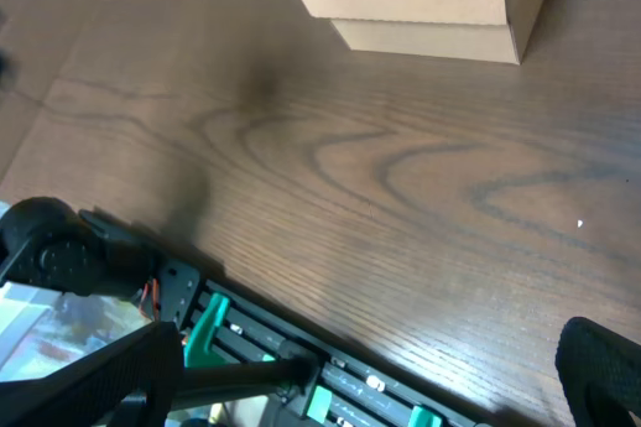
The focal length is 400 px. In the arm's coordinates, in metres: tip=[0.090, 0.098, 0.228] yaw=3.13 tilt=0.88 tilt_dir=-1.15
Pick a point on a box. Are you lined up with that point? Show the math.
Box: at (449, 19)
Where the gripper would land if it went straight down: (512, 348)
Error right in the image: about -0.012 m
Error up in the image: about 0.252 m
Image right, in the arm's axes = (cos(yaw), sin(yaw)) = (cos(3.13), sin(3.13)) = (-1.000, 0.012)
Image up, in the arm's axes = (-sin(yaw), cos(yaw)) = (-0.012, -1.000)
Move = error right * image right + error up * image up = -0.012 * (-1.000, 0.012) + 0.252 * (-0.012, -1.000) = (0.009, -0.252) m
Target = tip + move = (0.090, 0.098) + (0.009, -0.252) = (0.099, -0.154) m
Distance to move = sqrt(0.009^2 + (-0.252)^2) = 0.252 m
Lined up (within 0.02 m)? 0.252 >= 0.02, so no
